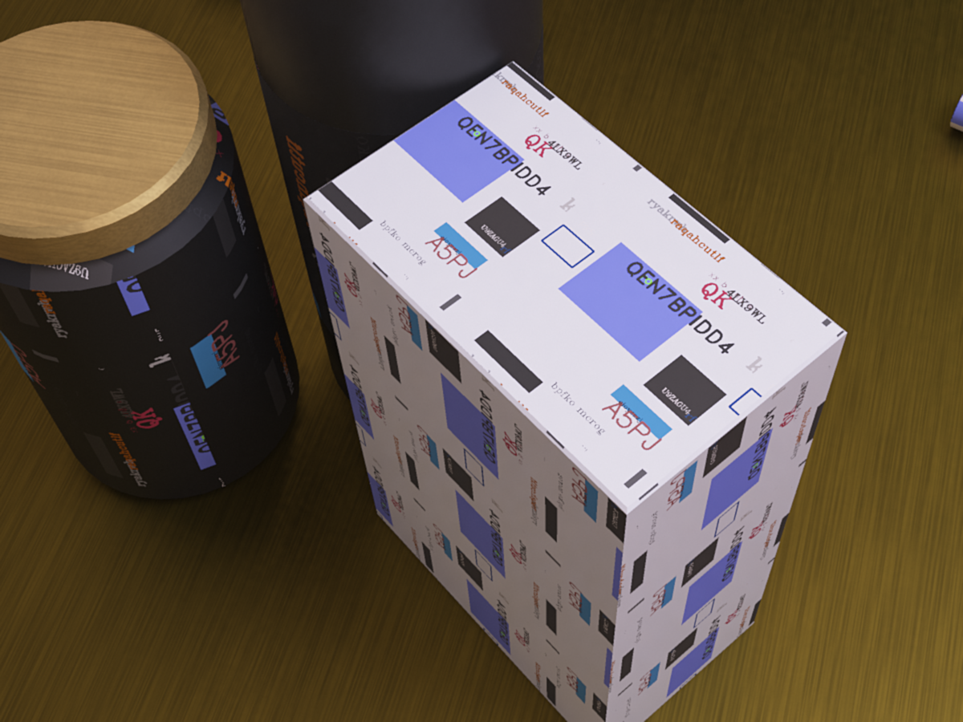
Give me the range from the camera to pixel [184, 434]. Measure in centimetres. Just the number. 42.4
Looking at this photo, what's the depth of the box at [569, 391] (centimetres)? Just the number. 28.8
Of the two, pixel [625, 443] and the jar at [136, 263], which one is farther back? jar at [136, 263]
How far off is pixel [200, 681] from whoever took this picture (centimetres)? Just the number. 42.8
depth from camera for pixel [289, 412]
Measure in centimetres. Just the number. 46.5
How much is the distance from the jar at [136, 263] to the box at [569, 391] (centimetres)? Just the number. 13.1
